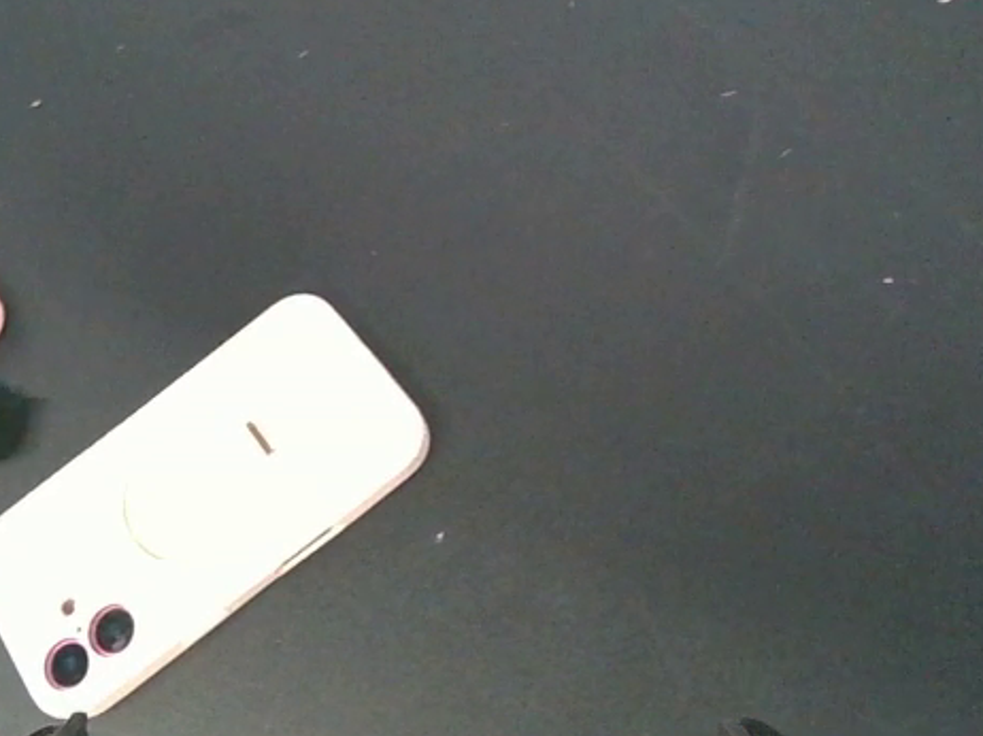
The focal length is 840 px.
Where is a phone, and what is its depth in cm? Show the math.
Pixel: (288, 432)
Opposite edges: (7, 649), (380, 362)
Size in pixels = √((380 - 7)² + (649 - 362)²) = 471 px
Actual size ≈ 15.2 cm
Distance from the camera = focal length · actual size / size in pixels = 840 · 15.2 / 471 = 27.1 cm
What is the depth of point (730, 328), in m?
0.26
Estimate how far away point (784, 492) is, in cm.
23.8
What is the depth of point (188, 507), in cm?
26.9
